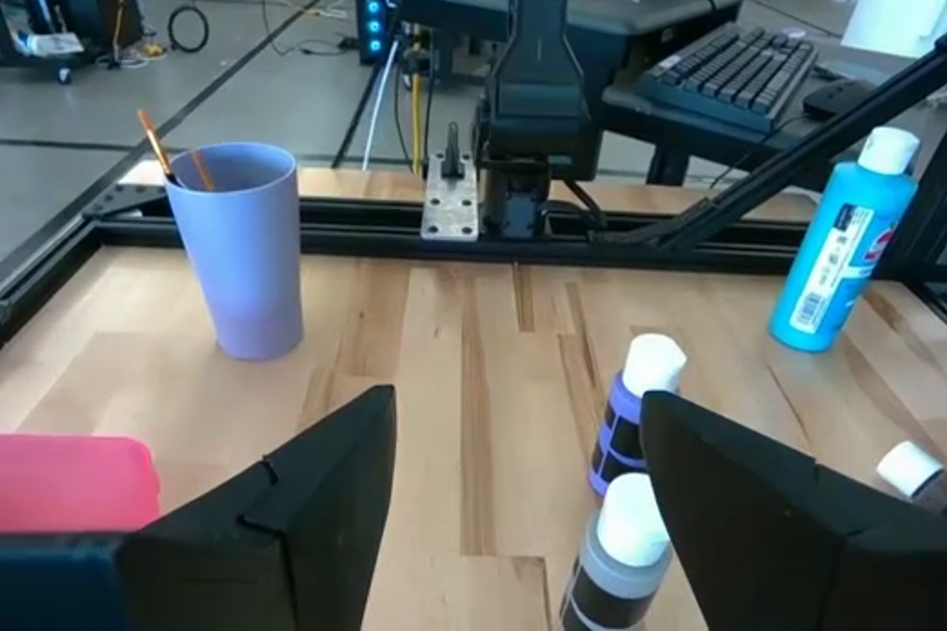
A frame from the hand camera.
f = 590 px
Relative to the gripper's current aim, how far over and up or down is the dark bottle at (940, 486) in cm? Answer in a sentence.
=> Move the gripper 24.9 cm right and 14.5 cm down.
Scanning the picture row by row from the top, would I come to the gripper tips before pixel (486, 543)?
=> Yes.
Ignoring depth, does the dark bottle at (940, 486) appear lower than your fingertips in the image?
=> Yes.
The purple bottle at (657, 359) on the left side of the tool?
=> no
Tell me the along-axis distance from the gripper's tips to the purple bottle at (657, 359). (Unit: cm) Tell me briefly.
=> Looks like 15.8 cm.
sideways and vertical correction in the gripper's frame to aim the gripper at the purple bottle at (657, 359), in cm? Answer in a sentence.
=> To line the gripper up with the purple bottle at (657, 359) in its own frame, it should move 7.9 cm right and 6.2 cm down.
